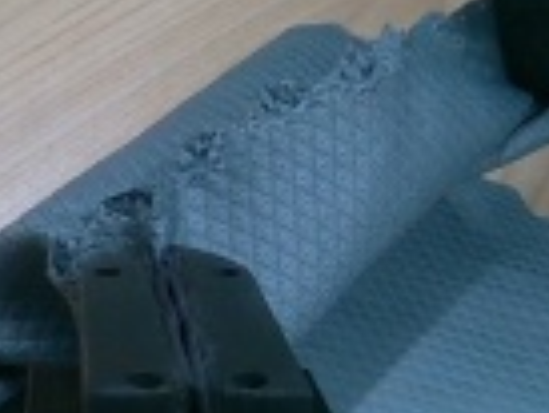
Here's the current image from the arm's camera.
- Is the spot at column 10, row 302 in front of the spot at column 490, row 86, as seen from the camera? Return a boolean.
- True
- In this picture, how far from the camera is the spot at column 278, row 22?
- 8.3 inches
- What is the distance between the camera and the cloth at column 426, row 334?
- 6.5 inches
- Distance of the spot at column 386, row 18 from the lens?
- 8.9 inches
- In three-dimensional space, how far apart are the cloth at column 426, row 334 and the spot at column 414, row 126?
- 1.7 inches
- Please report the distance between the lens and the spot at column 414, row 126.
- 5.5 inches
